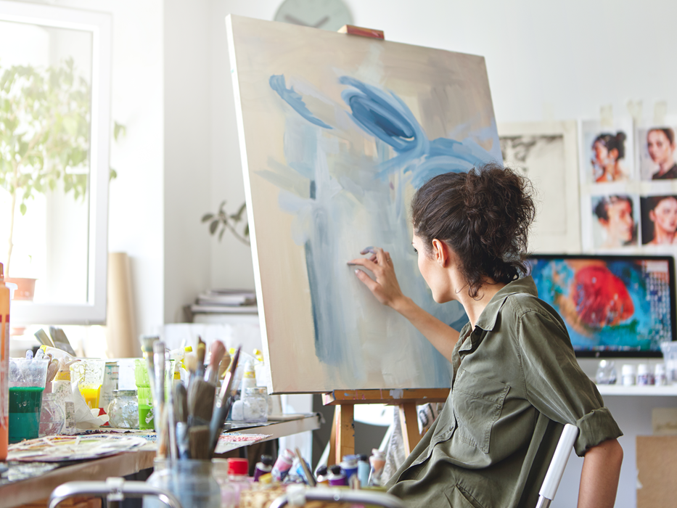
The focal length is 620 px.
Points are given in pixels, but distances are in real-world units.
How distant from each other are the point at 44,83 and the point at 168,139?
627 mm

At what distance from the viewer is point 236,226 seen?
2.94 meters

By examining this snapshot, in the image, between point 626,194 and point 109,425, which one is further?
point 626,194

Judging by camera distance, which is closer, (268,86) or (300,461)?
(300,461)

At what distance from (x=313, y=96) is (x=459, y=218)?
0.59 m

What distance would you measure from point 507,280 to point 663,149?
6.03 ft

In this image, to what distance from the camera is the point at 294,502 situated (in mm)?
642

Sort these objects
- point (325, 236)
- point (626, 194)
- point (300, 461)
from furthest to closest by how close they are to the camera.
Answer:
point (626, 194) → point (325, 236) → point (300, 461)

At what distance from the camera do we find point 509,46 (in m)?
2.82

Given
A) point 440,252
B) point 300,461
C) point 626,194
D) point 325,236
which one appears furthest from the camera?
point 626,194

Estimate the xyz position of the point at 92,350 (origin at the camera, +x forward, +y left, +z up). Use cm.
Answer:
(250, 99, -39)

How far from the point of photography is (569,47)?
9.15 feet

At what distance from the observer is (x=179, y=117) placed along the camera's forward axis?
2718mm

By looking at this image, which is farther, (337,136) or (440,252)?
(337,136)

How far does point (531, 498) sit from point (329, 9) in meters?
2.43

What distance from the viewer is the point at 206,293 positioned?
2.76 meters

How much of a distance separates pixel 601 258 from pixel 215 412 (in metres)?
2.26

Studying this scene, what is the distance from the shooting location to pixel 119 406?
4.35ft

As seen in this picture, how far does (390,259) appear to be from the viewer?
159 centimetres

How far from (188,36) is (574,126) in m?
1.78

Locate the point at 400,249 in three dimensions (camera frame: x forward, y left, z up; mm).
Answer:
(1618, -162, 12)

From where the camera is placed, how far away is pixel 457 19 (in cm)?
286

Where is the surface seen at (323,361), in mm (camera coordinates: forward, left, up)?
(1444, 35, -250)
